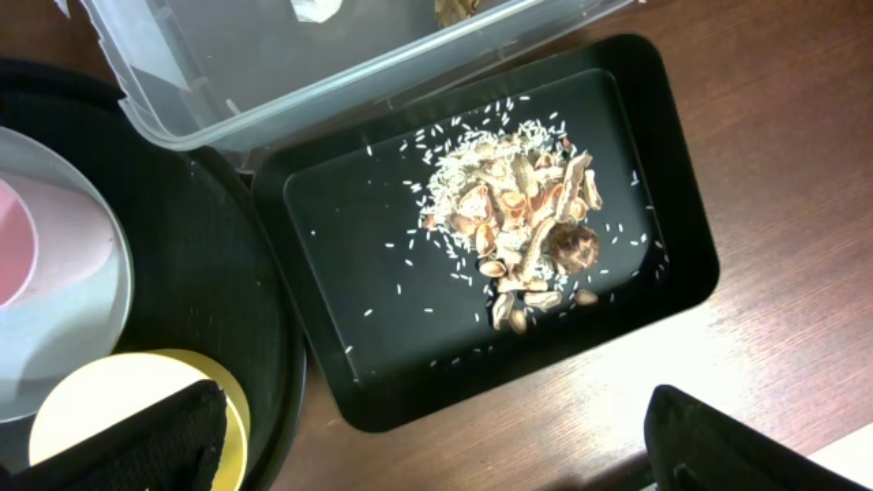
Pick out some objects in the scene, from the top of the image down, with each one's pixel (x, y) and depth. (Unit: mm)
1. clear plastic container: [233, 75], 288 mm
2. brown dried slice: [524, 172], 311 mm
3. brown dried slice: [574, 173], 316 mm
4. brown dried slice: [591, 195], 319 mm
5. brown dried slice: [476, 205], 309 mm
6. brown dried slice: [577, 210], 317 mm
7. brown dried slice: [464, 225], 310 mm
8. brown dried slice: [484, 236], 312 mm
9. pink cup: [52, 237], 217 mm
10. dried mushroom: [576, 248], 296 mm
11. brown dried slice: [527, 266], 314 mm
12. brown dried slice: [491, 269], 316 mm
13. black round tray: [208, 281], 298 mm
14. brown dried slice: [583, 298], 325 mm
15. brown dried slice: [542, 300], 321 mm
16. brown dried slice: [502, 306], 320 mm
17. brown dried slice: [517, 321], 322 mm
18. white plate: [45, 338], 289 mm
19. black rectangular tray: [396, 340], 317 mm
20. yellow cup: [105, 392], 257 mm

